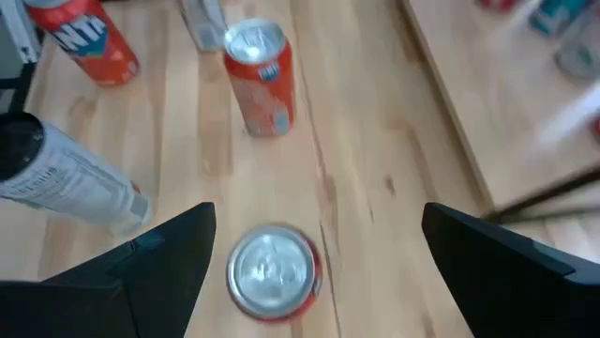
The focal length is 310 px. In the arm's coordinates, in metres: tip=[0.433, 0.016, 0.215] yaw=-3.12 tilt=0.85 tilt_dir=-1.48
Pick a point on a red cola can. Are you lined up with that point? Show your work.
Red cola can: pixel (259, 67)
Where the gripper would land if lowered straight down: (325, 288)
Offset right in the image ≈ -0.050 m
Offset up in the image ≈ 0.164 m
Image right, in the arm's axes = (cos(yaw), sin(yaw)) = (cos(-3.12), sin(-3.12)) = (-1.000, -0.022)
Image up, in the arm's axes = (-sin(yaw), cos(yaw)) = (0.022, -1.000)
Move = offset right × image right + offset up × image up = -0.050 × (-1.000, -0.022) + 0.164 × (0.022, -1.000) = (0.054, -0.163) m
Goal = tip + move = (0.433, 0.016) + (0.054, -0.163) = (0.487, -0.147) m
Length of the move = √(0.054² + (-0.163)²) = 0.172 m
Lined up (within 0.02 m)? 0.172 ≥ 0.02, so no
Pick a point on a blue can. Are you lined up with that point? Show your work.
Blue can: pixel (553, 23)
Where the gripper would land if lowered straight down: (325, 288)
Offset right in the image ≈ 0.268 m
Offset up in the image ≈ 0.268 m
Image right, in the arm's axes = (cos(yaw), sin(yaw)) = (cos(-3.12), sin(-3.12)) = (-1.000, -0.022)
Image up, in the arm's axes = (-sin(yaw), cos(yaw)) = (0.022, -1.000)
Move = offset right × image right + offset up × image up = 0.268 × (-1.000, -0.022) + 0.268 × (0.022, -1.000) = (-0.262, -0.274) m
Goal = tip + move = (0.433, 0.016) + (-0.262, -0.274) = (0.171, -0.258) m
Length of the move = √((-0.262)² + (-0.274)²) = 0.379 m
Lined up (within 0.02 m)? 0.379 ≥ 0.02, so no
